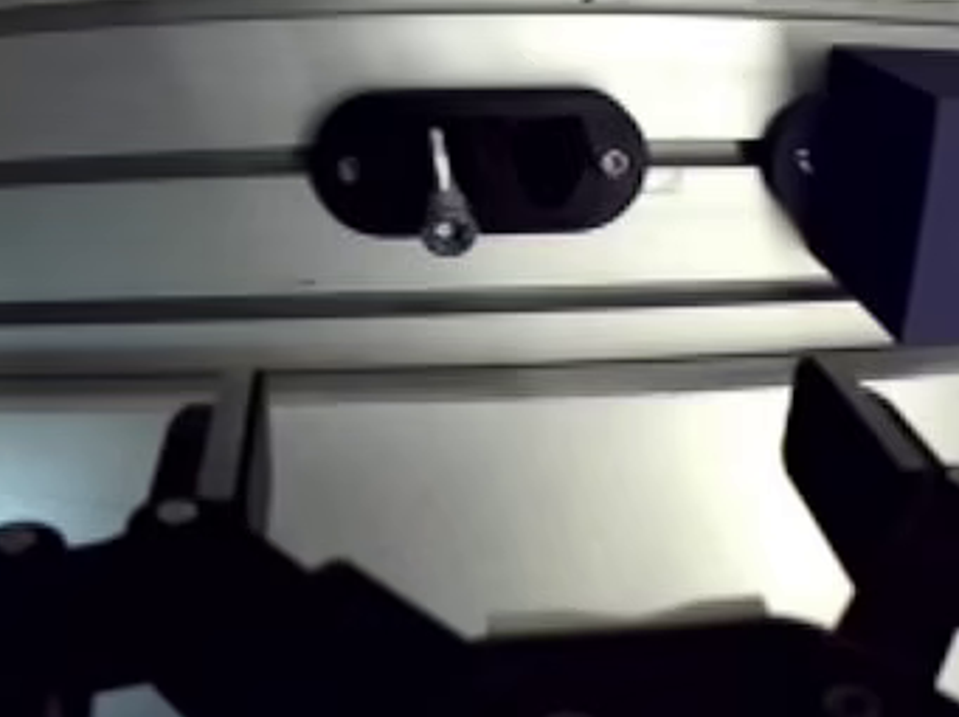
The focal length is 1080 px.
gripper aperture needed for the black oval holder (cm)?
4.4cm.
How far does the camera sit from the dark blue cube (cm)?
26.2cm.
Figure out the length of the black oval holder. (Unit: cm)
10.6cm.
